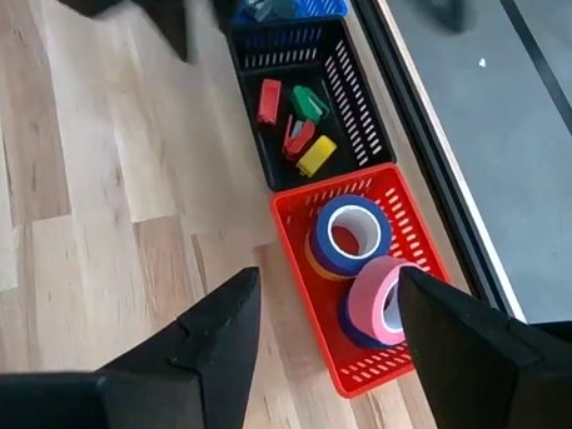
### Pixel 214,370 closer than the black basket located at 362,119?
yep

### Pixel 528,243 is how far from the camera? Reply in plain English.
The z-distance from the camera to pixel 528,243 is 1389 mm.

### Give the depth of pixel 419,329 relative to the camera. Reply in plain English.
From where the picture was taken, pixel 419,329 is about 90 mm away.

### depth of pixel 267,363
Reply in plain English.
From where the picture was taken, pixel 267,363 is about 323 mm away.

### pixel 9,108 further from lens than pixel 326,253
yep

### Can you tell if pixel 541,175 is more than 670 mm away from the camera?
yep

### How much is the distance from pixel 9,108 to the black basket located at 362,119? Reply in plain English.
distance from pixel 9,108 to the black basket located at 362,119 is roughly 311 mm

### What's the as-the-crow-flies distance from pixel 214,370 to pixel 267,363? Reply in plain English.
The vector from pixel 214,370 to pixel 267,363 has a length of 274 mm.

